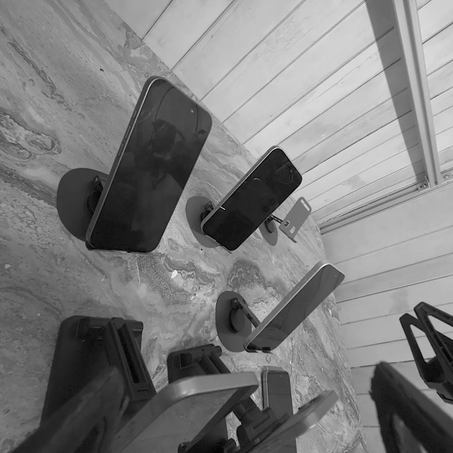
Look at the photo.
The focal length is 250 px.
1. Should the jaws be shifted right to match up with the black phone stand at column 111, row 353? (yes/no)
No.
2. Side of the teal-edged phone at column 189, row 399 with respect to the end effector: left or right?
left
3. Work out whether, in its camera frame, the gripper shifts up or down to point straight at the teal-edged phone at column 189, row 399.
down
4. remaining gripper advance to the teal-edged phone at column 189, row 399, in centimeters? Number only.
0.9
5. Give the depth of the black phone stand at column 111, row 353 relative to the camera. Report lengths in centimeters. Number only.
19.1
